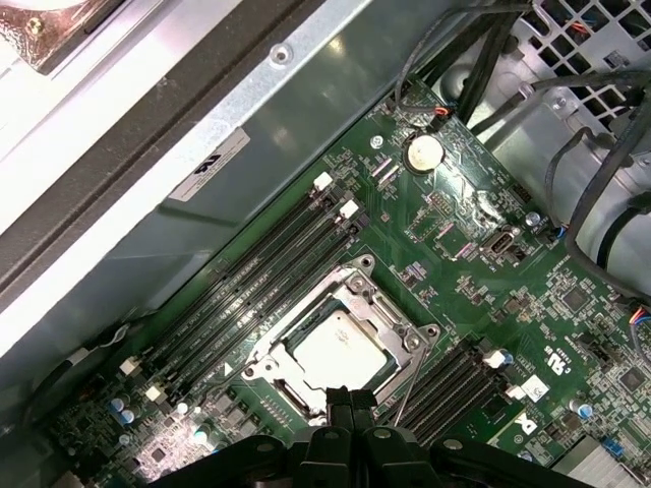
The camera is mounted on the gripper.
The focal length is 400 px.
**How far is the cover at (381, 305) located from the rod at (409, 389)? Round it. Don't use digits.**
five centimetres

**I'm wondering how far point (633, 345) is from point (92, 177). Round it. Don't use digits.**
twenty-eight centimetres

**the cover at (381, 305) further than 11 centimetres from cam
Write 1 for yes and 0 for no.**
1

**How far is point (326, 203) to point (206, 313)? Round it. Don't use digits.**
nine centimetres

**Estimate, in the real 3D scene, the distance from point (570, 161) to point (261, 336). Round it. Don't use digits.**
twenty-two centimetres

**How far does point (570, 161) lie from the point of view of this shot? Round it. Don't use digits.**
twenty-five centimetres

